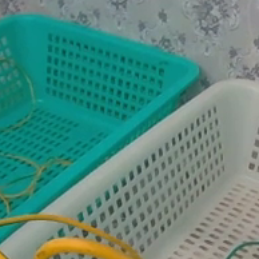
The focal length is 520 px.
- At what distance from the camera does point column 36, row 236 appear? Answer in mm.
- 369mm
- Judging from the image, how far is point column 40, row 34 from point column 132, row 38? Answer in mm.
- 122mm
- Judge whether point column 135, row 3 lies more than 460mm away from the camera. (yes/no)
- yes
